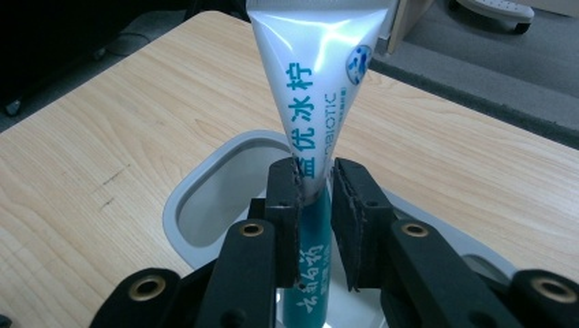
**Work out whether the spot at pixel 182,97 or the spot at pixel 555,52 is the more distant one.**
The spot at pixel 555,52.

**Estimate the distance from the camera to the spot at pixel 34,63. (Unit: centimetres) Roughly is fine.**
116 cm.

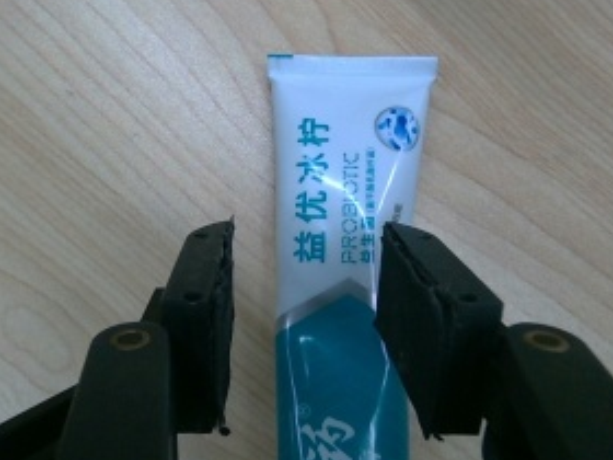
**Estimate the distance from the camera to the spot at pixel 546,185. (Unit: centimetres) Roughly is fine.**
15 cm.

